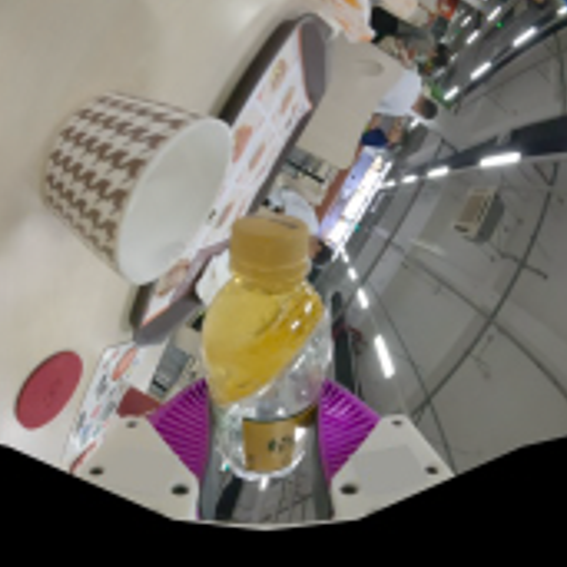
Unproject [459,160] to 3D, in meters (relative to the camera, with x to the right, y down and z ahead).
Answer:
(3.757, -2.498, 4.852)

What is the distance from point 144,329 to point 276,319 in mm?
273

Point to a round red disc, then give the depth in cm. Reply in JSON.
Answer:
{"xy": [51, 392], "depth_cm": 16.8}

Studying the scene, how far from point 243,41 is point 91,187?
0.560ft

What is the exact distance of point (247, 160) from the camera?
0.323 metres

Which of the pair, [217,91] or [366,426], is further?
[217,91]

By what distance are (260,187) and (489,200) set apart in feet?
14.772

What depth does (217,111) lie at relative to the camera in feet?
0.661

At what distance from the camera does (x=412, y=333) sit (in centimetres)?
493.4

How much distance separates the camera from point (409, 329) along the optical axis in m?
5.102

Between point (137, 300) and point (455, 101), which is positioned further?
point (455, 101)

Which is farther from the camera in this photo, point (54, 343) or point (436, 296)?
point (436, 296)

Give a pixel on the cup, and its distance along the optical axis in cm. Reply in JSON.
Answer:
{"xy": [140, 177], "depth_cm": 8.0}

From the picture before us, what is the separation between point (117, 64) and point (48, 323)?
15.8 cm

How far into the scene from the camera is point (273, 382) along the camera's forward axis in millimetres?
97

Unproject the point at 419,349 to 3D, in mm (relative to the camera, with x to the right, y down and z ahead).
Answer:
(2344, 1160, 4512)

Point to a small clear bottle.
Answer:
[266, 346]

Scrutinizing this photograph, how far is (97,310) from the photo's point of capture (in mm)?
201

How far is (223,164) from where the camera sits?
13.8 cm

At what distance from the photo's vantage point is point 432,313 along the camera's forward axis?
15.223 ft
